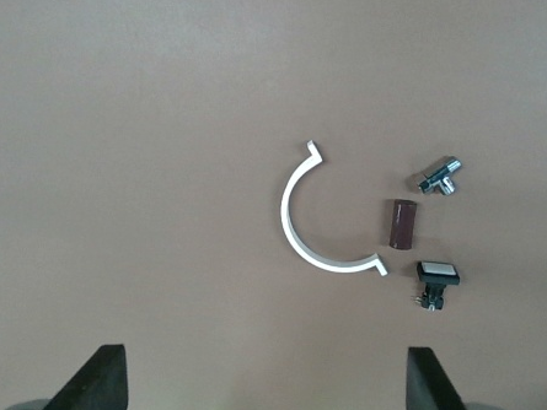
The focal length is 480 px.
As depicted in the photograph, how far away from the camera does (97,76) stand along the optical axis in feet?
2.078

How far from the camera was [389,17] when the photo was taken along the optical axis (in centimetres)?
57.0

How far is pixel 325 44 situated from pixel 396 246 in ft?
0.890

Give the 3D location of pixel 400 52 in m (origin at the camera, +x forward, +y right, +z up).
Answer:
(0.578, 0.157, 0.190)

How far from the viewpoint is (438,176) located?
591 millimetres

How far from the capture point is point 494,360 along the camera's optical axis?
652mm

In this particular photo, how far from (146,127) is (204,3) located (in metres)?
0.177

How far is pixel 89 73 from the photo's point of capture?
24.94 inches

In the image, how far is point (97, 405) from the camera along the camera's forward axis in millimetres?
132

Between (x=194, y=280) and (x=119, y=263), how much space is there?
4.35 inches

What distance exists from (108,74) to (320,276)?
15.39 inches

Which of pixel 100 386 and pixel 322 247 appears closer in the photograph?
pixel 100 386

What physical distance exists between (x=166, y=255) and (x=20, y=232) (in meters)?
0.217

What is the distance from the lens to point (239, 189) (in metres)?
0.644

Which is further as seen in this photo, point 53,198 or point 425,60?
point 53,198

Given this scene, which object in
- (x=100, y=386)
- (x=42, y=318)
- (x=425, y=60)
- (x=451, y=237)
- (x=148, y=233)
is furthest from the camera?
(x=42, y=318)

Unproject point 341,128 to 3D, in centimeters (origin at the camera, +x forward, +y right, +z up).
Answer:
(60.8, 8.7, 9.9)

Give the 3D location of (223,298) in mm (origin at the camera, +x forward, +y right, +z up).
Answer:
(683, -71, -133)

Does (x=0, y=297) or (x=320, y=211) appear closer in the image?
(x=320, y=211)

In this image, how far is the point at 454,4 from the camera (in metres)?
0.557

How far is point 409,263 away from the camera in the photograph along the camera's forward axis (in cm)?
63.7

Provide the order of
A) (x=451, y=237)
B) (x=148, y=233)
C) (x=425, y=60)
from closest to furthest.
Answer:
1. (x=425, y=60)
2. (x=451, y=237)
3. (x=148, y=233)

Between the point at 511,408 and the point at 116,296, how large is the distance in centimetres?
59.0
